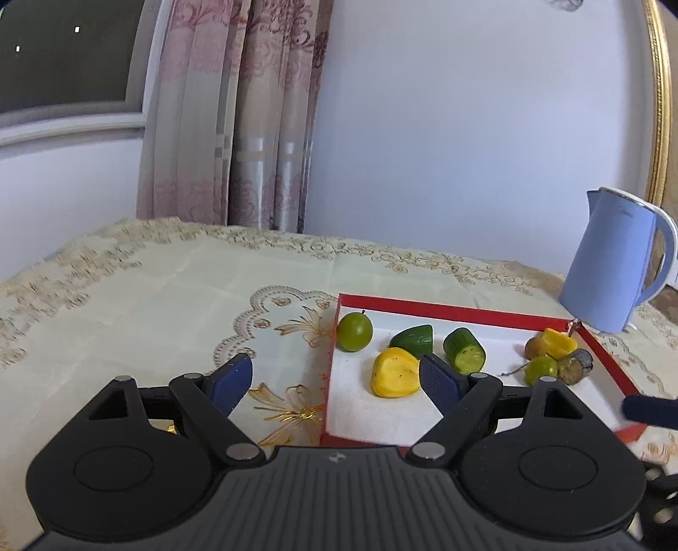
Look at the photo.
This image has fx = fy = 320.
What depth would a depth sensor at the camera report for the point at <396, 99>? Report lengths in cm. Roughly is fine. 105 centimetres
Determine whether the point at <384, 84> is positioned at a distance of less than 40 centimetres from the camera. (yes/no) No
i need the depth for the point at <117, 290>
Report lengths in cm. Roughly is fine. 33 centimetres
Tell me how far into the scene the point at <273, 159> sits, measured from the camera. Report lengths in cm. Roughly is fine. 89 centimetres
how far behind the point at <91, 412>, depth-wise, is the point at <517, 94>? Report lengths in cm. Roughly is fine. 82 centimetres
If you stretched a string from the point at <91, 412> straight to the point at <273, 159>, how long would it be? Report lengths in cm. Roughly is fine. 93 centimetres
